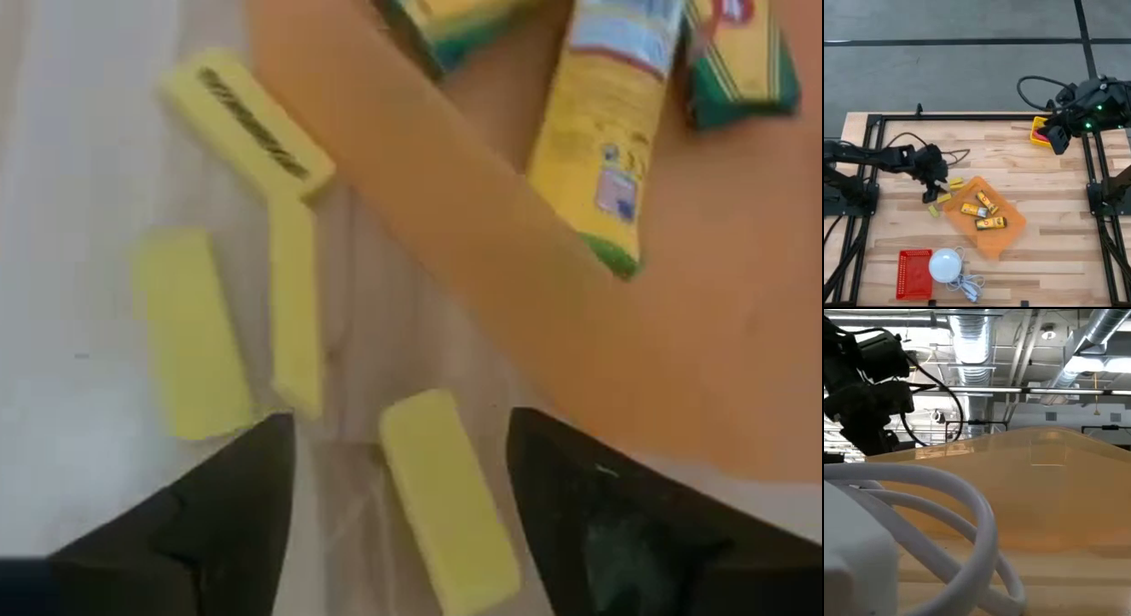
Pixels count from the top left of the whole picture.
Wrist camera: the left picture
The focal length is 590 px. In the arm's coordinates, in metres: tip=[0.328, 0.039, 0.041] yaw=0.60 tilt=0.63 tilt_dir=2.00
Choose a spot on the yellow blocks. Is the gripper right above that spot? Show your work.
Yellow blocks: pixel (446, 504)
Spot straight below the gripper: (369, 455)
Offset right in the picture: about 0.019 m
Offset up in the picture: about -0.013 m
Picture right, in the arm's axes = (cos(yaw), sin(yaw)) = (cos(0.60), sin(0.60)) = (0.825, 0.565)
Picture up, in the arm's axes = (-sin(yaw), cos(yaw)) = (-0.565, 0.825)
Move = offset right * picture right + offset up * picture up = 0.019 * (0.825, 0.565) + (-0.013) * (-0.565, 0.825) = (0.023, 0.000) m
New position = tip + move = (0.328, 0.039) + (0.023, 0.000) = (0.351, 0.039) m
Length of the move = sqrt(0.023^2 + 0.000^2) = 0.023 m
Lined up (within 0.02 m)? 0.023 >= 0.02, so no
